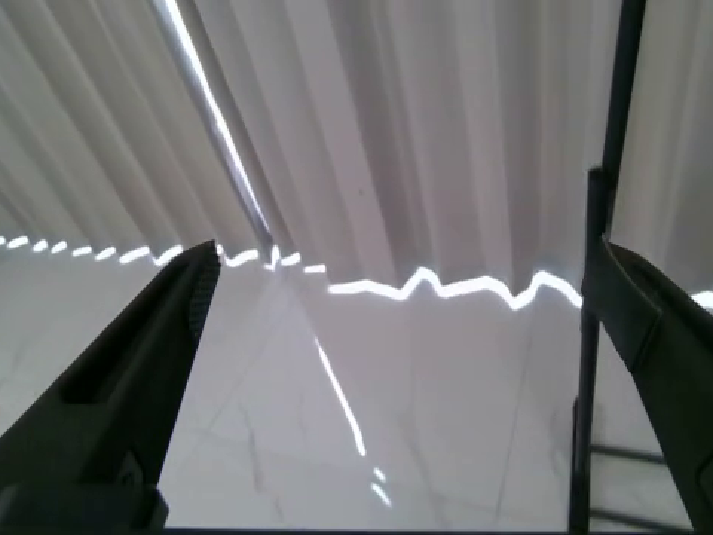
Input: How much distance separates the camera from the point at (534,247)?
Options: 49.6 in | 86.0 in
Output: 49.6 in
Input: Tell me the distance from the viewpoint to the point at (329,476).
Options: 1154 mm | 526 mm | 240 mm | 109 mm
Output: 1154 mm
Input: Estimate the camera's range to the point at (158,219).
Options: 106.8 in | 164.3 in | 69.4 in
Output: 69.4 in
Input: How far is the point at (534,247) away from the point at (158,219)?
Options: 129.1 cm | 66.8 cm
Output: 129.1 cm
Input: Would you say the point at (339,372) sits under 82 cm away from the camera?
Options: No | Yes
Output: No
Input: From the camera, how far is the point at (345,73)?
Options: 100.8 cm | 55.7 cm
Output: 100.8 cm
